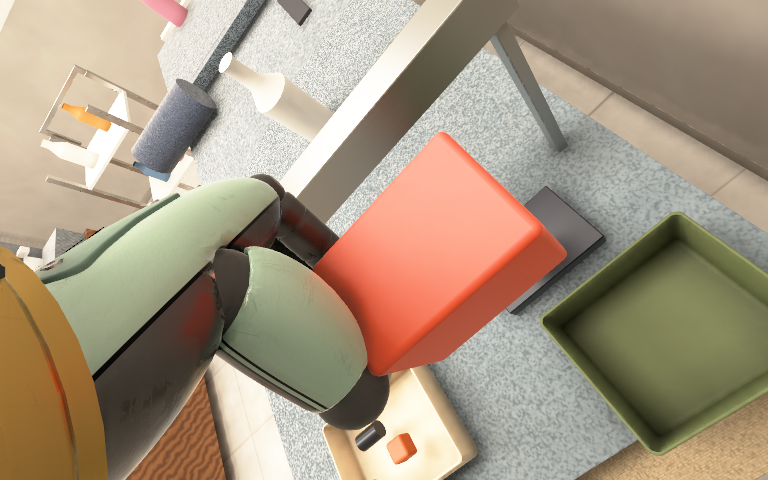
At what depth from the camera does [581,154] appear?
490 millimetres

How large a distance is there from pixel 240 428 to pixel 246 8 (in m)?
1.884

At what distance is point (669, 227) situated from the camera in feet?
1.201

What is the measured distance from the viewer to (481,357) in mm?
500

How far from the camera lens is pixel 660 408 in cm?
37.9

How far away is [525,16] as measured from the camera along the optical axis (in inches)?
53.68

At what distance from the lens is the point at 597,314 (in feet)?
1.416

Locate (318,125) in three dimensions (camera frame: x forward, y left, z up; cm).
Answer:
(74.9, 12.8, 22.4)

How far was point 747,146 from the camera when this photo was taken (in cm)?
95.5

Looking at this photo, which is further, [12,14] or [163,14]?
[12,14]

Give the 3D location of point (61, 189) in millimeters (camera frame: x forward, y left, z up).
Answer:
(3036, 2557, 400)

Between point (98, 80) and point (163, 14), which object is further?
point (98, 80)

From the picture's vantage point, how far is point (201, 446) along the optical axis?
72.85 inches

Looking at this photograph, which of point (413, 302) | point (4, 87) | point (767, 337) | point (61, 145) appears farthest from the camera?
point (4, 87)

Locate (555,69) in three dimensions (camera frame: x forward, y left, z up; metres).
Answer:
(1.441, -0.645, 0.641)

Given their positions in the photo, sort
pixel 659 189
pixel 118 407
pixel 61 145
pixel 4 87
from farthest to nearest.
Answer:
1. pixel 4 87
2. pixel 61 145
3. pixel 659 189
4. pixel 118 407

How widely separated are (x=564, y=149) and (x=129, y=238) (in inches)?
21.04

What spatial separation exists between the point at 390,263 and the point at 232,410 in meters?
2.300

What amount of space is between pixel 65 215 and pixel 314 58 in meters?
3.383

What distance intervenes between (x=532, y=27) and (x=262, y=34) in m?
0.953

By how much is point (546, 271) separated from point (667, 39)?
107.5cm

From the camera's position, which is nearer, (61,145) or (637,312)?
(637,312)

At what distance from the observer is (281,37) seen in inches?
40.72
